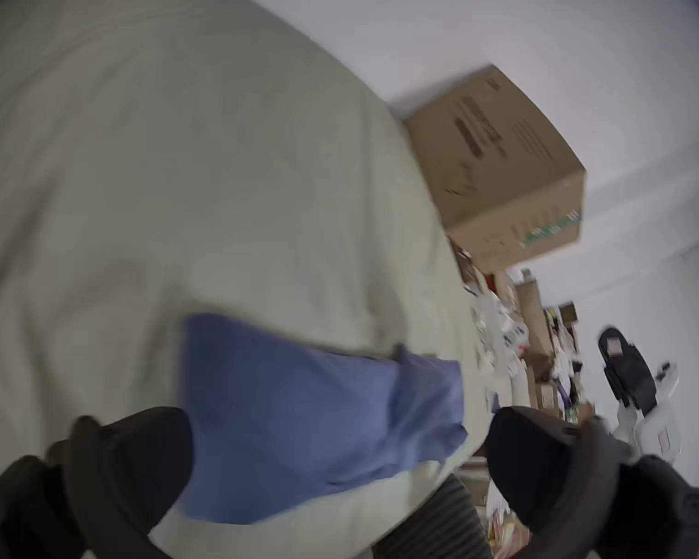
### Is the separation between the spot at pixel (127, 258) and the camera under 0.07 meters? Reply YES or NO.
NO.

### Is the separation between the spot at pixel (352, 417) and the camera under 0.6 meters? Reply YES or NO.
YES.

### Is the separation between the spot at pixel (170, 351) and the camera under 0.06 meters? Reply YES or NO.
NO.

